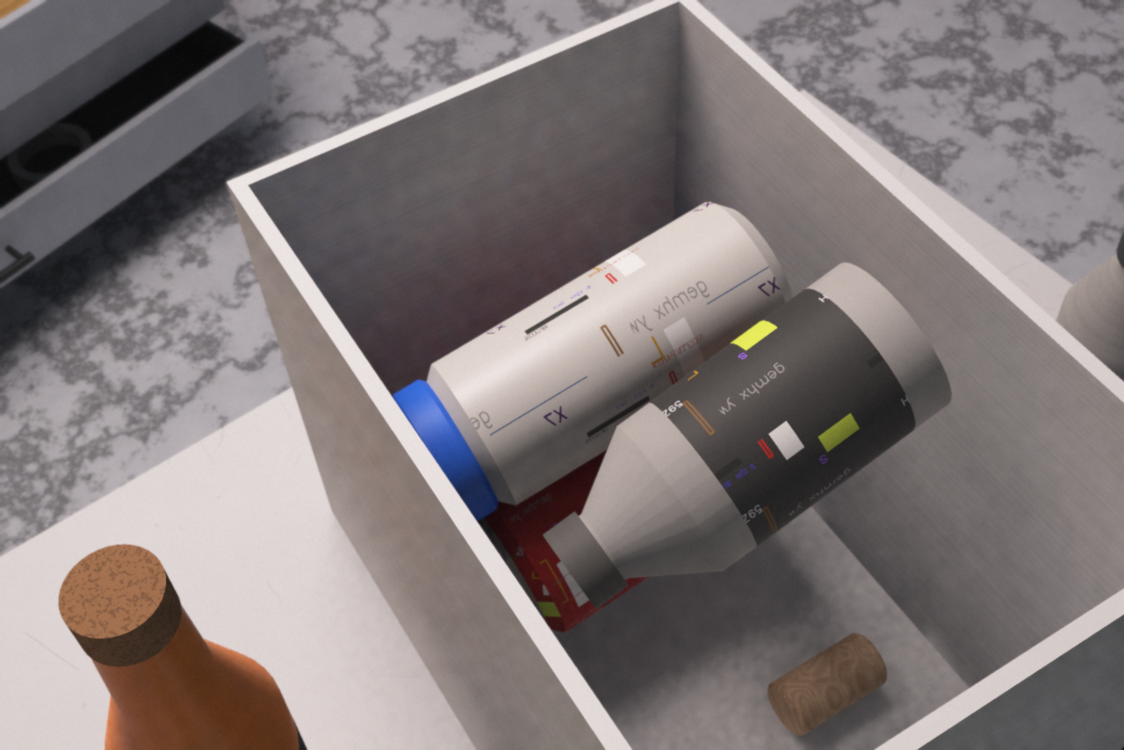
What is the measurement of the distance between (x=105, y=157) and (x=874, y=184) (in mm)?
1262

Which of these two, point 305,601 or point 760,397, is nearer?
point 760,397

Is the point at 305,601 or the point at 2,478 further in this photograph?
the point at 2,478

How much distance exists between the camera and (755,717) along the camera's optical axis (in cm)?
60.2

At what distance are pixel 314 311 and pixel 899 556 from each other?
287mm

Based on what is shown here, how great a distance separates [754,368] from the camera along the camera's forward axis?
0.45 m

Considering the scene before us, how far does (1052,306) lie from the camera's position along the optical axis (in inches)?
29.17

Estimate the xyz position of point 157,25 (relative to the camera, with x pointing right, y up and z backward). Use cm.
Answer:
(-46.6, 40.2, -161.6)

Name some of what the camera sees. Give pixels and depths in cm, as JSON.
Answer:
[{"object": "bottle", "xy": [754, 436], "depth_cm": 43.7}, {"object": "jar", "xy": [591, 356], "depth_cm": 50.4}]

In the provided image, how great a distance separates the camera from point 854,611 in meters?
0.63

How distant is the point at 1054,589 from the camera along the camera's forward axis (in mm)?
512

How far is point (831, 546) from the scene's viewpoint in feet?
2.14

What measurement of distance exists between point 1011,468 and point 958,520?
0.180ft

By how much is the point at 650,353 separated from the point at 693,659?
17.7 cm

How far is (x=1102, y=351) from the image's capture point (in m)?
0.57

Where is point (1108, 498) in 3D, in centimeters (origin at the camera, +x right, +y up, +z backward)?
(17.9, -4.0, -45.9)

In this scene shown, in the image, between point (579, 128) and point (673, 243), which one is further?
point (579, 128)

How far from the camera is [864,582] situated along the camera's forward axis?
64.1 cm
